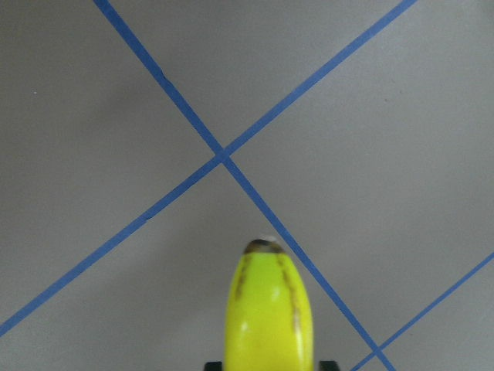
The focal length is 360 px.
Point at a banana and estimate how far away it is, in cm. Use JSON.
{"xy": [268, 328], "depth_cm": 15.4}
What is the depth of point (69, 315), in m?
0.388
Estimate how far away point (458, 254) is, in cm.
52.5
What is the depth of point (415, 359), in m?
0.576
